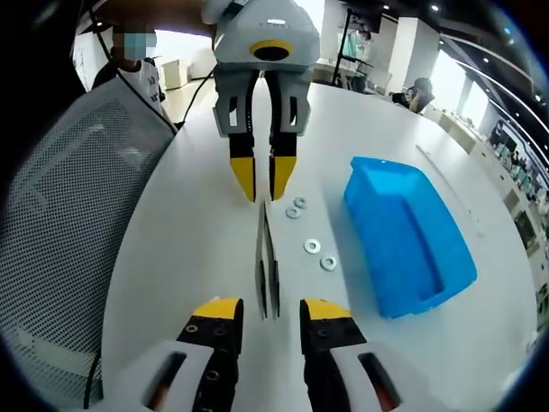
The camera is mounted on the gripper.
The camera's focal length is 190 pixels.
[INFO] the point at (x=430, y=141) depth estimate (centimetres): 46.0
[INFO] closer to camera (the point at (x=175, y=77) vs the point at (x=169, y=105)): point at (x=169, y=105)
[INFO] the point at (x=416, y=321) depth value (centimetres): 12.3
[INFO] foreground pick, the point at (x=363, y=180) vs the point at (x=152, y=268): point at (x=152, y=268)
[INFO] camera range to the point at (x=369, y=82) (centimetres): 264.0
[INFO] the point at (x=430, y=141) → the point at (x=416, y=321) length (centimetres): 61.7
